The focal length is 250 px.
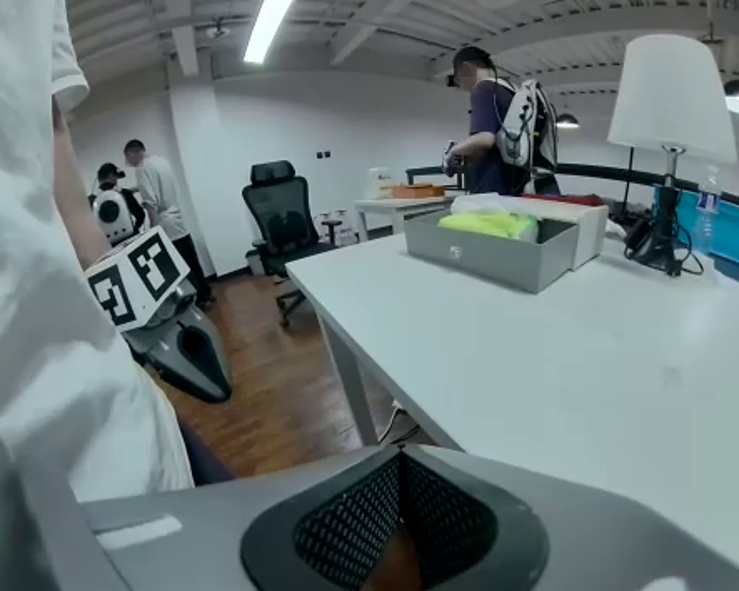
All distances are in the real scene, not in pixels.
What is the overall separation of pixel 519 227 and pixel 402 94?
15.616 ft

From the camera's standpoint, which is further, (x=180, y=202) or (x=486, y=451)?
(x=180, y=202)

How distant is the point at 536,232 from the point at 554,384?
0.865 ft

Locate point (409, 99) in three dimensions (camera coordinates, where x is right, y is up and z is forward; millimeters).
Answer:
(594, 3361, 3771)

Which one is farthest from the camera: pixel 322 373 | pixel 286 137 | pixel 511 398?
pixel 286 137

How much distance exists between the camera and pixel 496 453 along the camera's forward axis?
0.371 ft

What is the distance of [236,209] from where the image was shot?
3272mm

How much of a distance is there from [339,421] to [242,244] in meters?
3.13

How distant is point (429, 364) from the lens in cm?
19.0

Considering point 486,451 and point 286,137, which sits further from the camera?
point 286,137

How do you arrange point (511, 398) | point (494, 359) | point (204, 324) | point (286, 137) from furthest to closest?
1. point (286, 137)
2. point (204, 324)
3. point (494, 359)
4. point (511, 398)

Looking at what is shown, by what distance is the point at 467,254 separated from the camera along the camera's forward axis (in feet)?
1.04

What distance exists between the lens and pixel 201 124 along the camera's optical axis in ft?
9.06

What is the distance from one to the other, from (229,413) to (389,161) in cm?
407.7

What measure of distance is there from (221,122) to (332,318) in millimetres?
4004

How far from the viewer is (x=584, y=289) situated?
244mm

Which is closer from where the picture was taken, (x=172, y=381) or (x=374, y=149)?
(x=172, y=381)

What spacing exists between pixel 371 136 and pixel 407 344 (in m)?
4.35

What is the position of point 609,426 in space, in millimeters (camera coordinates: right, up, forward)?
(147, -78, 102)

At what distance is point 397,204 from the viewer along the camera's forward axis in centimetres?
140.2

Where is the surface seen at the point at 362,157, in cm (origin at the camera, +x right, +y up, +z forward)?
(-13.6, 216.0, 378.5)

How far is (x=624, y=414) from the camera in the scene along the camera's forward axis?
0.10m

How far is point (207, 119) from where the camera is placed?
2.78 metres
